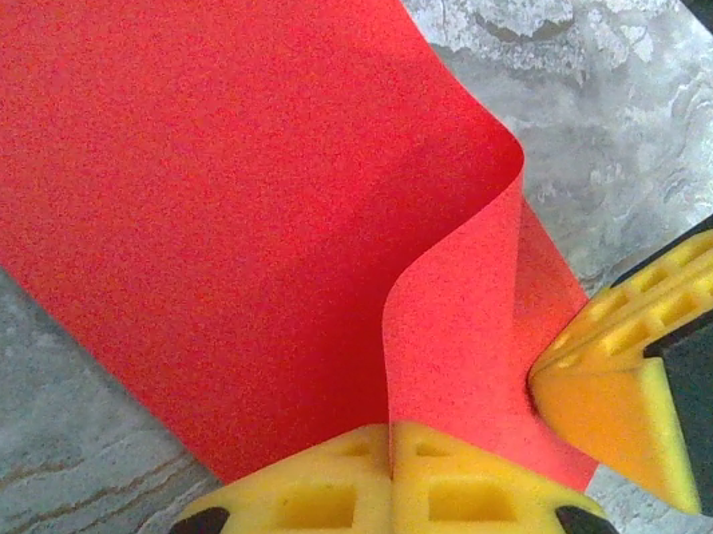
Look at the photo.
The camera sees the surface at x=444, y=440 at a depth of 8.2 cm.
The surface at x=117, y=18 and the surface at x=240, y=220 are 4.0 cm apart.
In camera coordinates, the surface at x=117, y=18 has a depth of 9.1 cm.
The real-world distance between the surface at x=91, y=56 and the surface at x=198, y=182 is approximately 2.6 cm.
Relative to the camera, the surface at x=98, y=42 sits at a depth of 8.9 cm.
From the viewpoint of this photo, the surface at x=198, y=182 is 9.6 cm away.
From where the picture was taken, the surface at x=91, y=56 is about 8.8 cm away.
